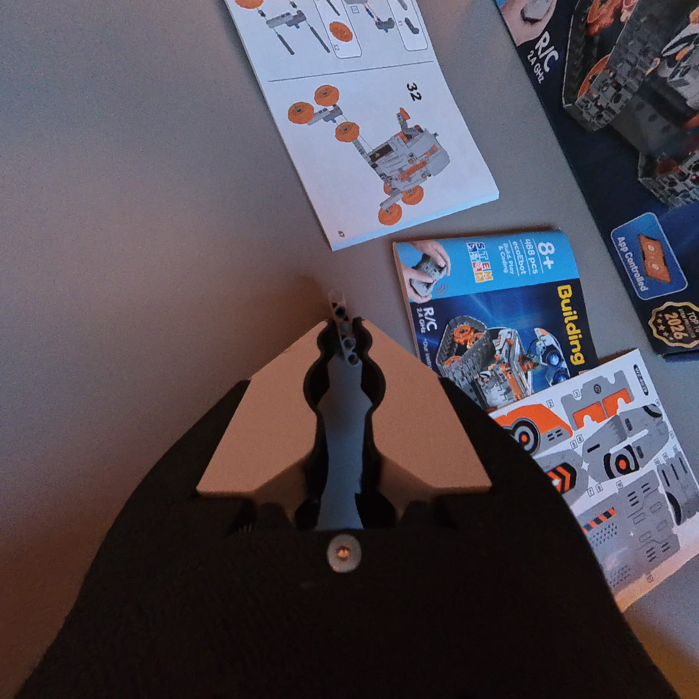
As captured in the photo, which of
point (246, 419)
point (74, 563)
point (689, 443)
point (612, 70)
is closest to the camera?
point (246, 419)

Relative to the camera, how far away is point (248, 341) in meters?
0.14

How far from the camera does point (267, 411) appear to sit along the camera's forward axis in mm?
84

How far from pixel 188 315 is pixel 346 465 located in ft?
0.34

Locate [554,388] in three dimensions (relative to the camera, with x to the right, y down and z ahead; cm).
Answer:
(12.5, 2.4, 17.9)

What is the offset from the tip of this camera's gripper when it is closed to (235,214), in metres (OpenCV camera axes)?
(-0.058, -0.057, -0.001)

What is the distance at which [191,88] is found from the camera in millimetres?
157

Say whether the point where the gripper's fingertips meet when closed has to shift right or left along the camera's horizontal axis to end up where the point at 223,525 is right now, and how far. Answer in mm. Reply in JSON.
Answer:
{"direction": "left", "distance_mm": 23}

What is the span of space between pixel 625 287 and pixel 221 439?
0.896 ft

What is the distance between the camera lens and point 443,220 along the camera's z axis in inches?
7.22

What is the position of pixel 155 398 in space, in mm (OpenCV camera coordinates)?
(-86, 22, 131)

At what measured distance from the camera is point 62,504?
117mm

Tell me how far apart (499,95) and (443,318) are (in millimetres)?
179

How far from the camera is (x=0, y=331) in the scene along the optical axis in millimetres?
121

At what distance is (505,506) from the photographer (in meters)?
0.06

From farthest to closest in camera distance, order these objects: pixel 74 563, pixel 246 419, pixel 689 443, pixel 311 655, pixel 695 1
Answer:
pixel 689 443, pixel 695 1, pixel 74 563, pixel 246 419, pixel 311 655

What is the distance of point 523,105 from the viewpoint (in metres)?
0.21

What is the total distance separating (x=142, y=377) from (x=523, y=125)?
29.1 cm

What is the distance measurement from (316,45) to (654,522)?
1.166ft

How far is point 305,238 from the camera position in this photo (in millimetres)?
159

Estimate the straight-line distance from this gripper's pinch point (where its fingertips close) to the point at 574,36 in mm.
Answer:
240

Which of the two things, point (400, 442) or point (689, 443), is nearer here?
point (400, 442)

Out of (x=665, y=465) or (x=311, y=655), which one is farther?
(x=665, y=465)

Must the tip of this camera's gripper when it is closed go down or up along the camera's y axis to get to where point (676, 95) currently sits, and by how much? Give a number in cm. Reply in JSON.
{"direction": "up", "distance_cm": 12.2}

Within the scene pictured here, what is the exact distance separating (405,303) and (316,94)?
134mm

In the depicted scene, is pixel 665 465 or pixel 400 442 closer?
pixel 400 442

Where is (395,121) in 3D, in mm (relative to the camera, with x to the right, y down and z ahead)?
(29, -143, 184)
